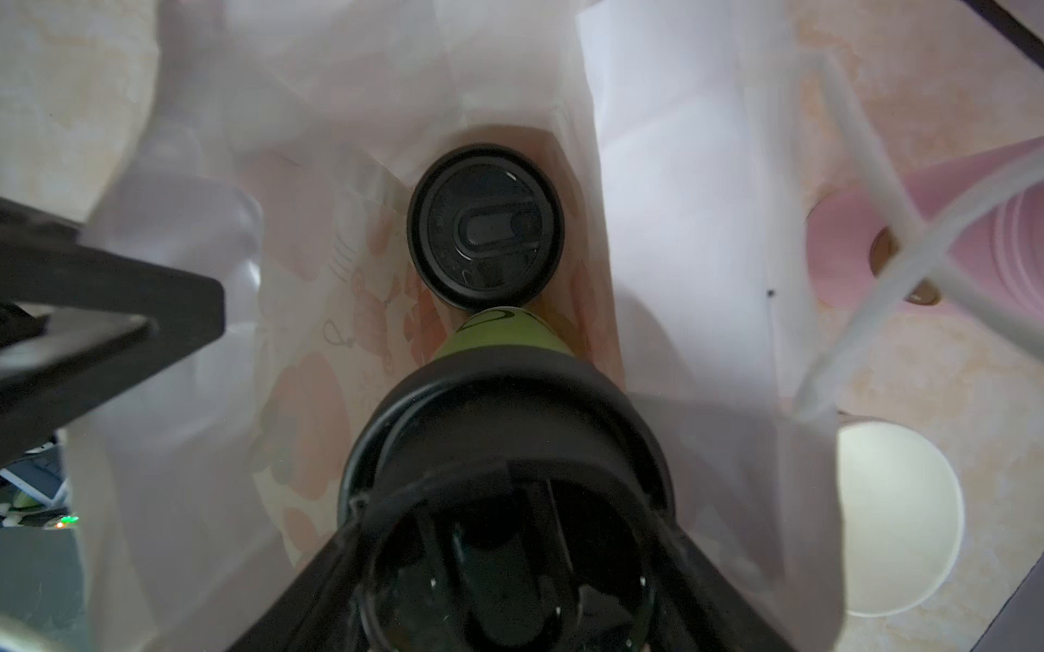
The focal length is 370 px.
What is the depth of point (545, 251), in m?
0.192
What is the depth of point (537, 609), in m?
0.076
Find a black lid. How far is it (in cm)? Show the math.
Pixel: (484, 225)
Endpoints: (408, 235), (562, 217)
Size in pixels = sqrt((562 - 408)^2 + (235 - 217)^2) = 155 px
True size ≈ 8.1 cm
Depth = focal length * true size / size in pixels = 370 * 8.1 / 155 = 19.3 cm
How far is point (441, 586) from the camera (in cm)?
7.5
